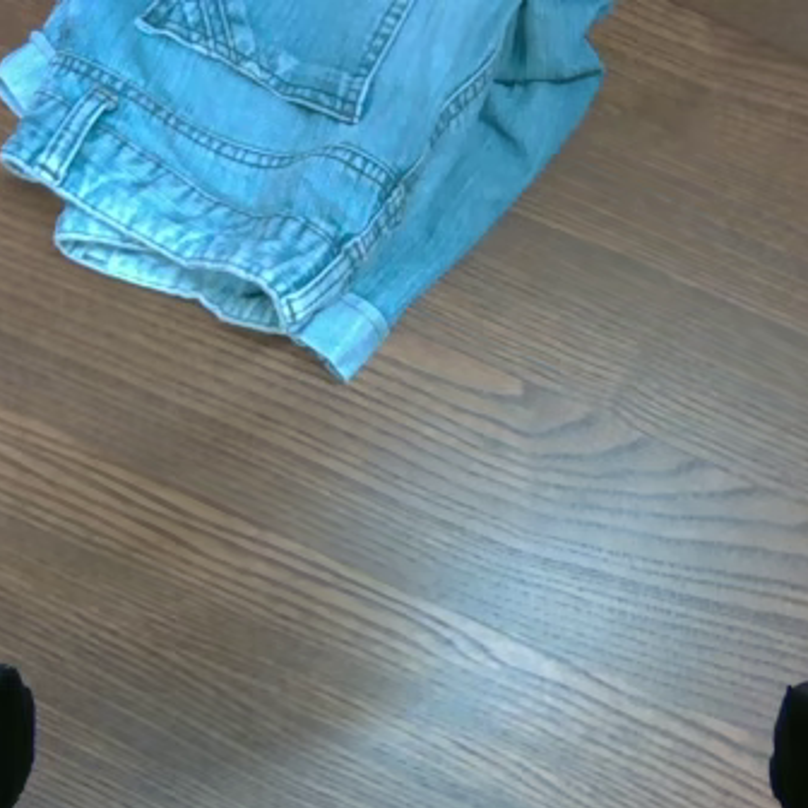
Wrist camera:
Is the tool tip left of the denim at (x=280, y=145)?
no

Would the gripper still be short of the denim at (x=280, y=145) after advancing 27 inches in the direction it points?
no

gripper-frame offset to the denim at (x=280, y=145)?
left by 2.5 inches, up by 1.2 inches, forward by 13.1 inches

